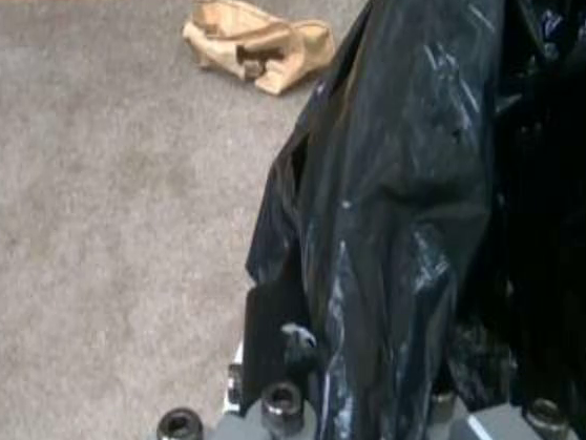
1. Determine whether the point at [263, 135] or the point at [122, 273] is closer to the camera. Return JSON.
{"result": "point at [122, 273]"}
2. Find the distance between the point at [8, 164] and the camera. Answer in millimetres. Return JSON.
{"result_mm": 601}
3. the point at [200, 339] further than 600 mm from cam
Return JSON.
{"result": false}
